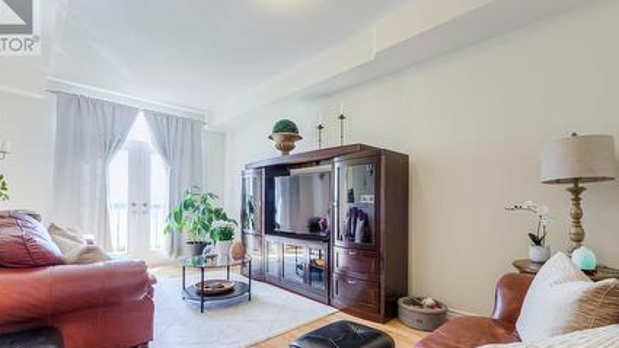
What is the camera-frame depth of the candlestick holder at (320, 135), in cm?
392.9
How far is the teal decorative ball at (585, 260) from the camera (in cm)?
177.8
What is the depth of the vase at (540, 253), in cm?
203.3
